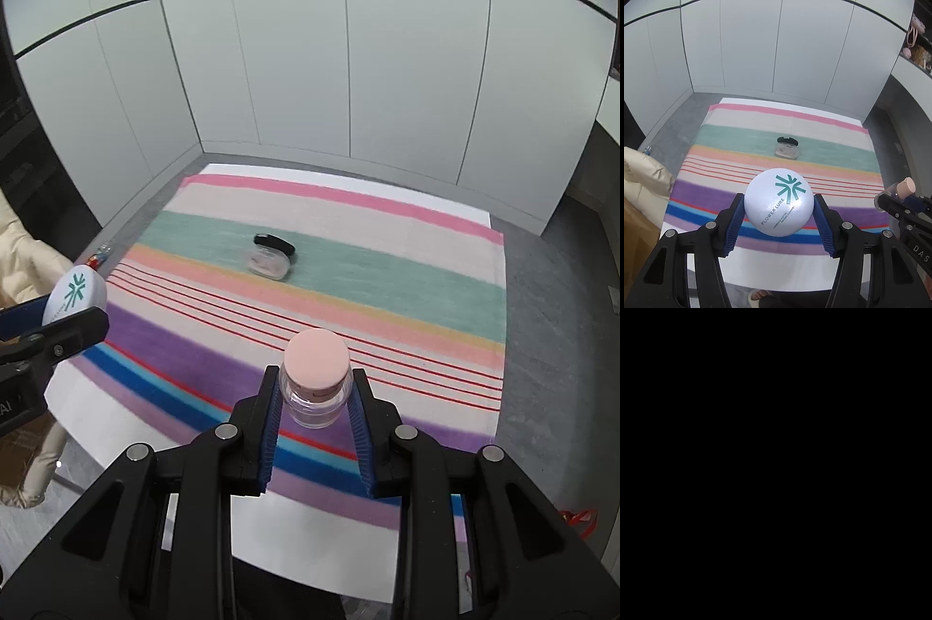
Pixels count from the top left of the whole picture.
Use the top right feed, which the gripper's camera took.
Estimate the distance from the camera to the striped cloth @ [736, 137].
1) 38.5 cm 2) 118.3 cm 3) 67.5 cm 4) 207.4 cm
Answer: 1
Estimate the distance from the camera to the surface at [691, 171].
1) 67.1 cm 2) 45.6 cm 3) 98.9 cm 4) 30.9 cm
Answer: 4
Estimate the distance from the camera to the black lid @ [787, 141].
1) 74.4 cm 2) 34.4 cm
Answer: 2
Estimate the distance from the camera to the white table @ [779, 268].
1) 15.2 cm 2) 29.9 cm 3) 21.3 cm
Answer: 3
